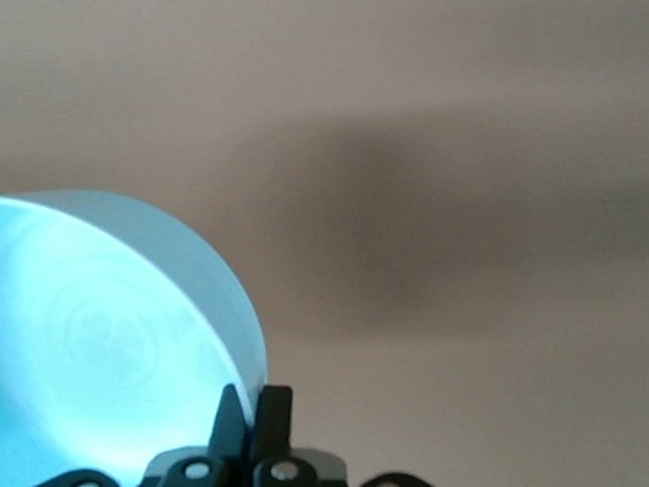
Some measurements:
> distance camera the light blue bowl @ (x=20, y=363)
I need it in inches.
Somewhere near 7.7in.
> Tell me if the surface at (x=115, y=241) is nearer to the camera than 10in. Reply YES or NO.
YES
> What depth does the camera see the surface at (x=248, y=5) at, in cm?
Around 29.2cm.
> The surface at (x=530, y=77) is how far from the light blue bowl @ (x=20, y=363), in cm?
Roughly 24.0cm.
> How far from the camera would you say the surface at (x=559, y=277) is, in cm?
I'd say 33.0cm.
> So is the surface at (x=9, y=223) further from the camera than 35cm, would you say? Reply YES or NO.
NO
